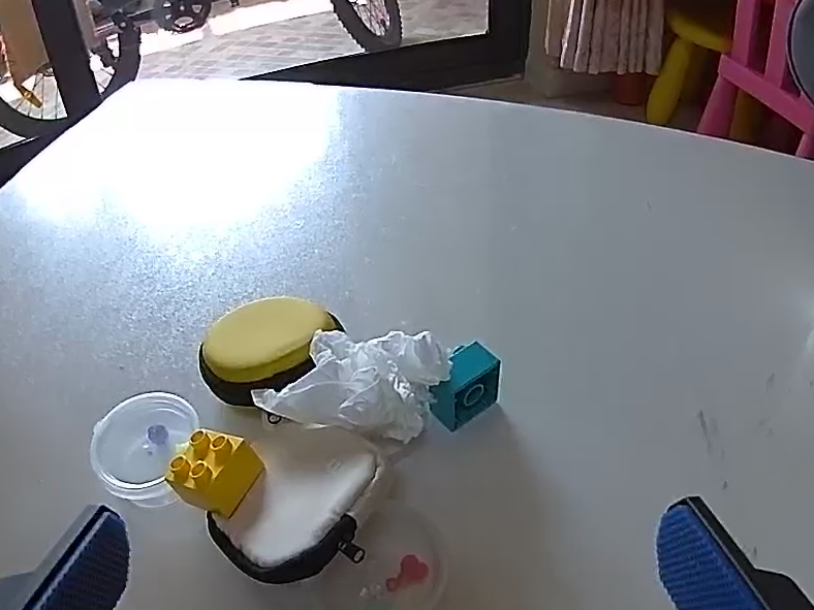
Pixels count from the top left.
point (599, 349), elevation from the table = 0.0cm.
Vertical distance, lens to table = 26.6cm.
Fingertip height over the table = 14.7cm.
